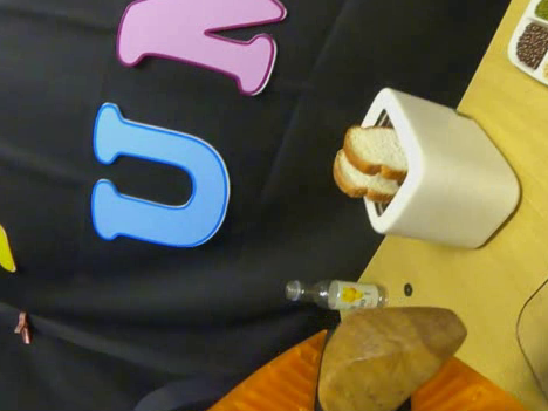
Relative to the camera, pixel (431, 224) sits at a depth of 41 centimetres.
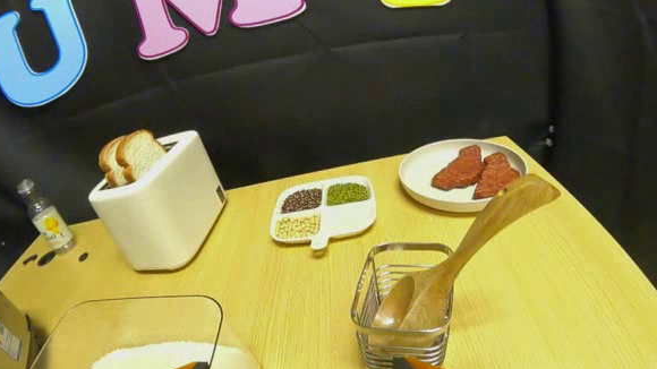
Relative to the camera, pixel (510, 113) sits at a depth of 81 centimetres.
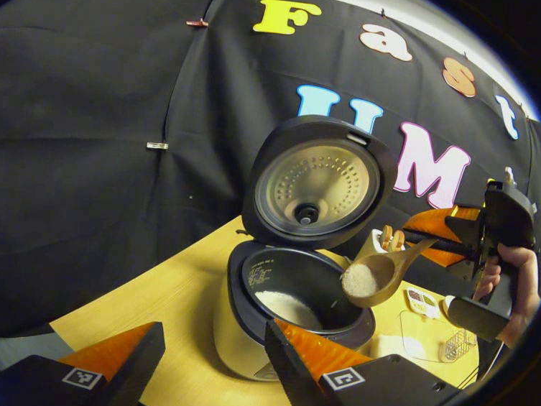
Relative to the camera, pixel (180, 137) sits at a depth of 91 centimetres.
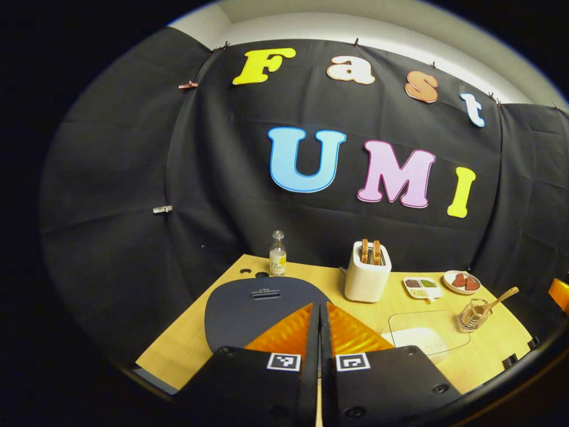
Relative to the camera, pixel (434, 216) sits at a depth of 67 centimetres.
